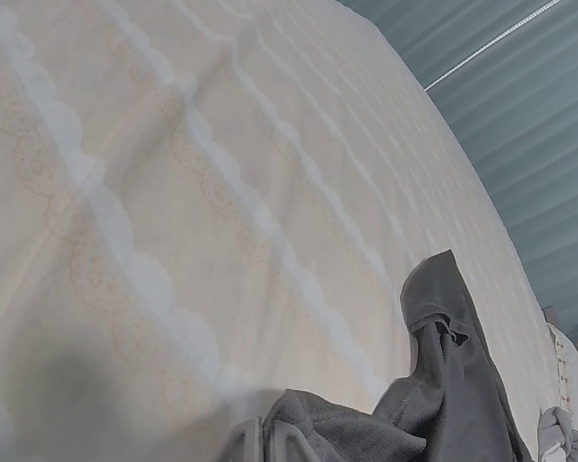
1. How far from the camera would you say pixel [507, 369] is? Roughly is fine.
39 centimeters
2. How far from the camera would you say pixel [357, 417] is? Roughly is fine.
13 centimeters
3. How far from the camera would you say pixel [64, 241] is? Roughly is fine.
10 centimeters
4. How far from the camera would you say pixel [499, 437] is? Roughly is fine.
26 centimeters
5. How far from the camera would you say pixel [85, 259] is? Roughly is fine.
10 centimeters
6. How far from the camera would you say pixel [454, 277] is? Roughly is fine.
29 centimeters
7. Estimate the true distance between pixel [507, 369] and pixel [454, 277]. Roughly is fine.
25 centimeters
